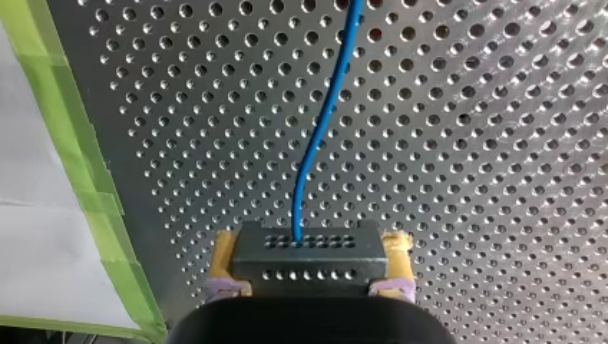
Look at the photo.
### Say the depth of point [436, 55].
Approx. 27.2 centimetres.

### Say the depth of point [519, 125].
Approx. 29.3 centimetres.

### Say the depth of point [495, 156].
Approx. 31.0 centimetres.

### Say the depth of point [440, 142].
Approx. 30.9 centimetres.

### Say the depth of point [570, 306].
Approx. 39.0 centimetres.

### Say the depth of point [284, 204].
Approx. 36.7 centimetres.

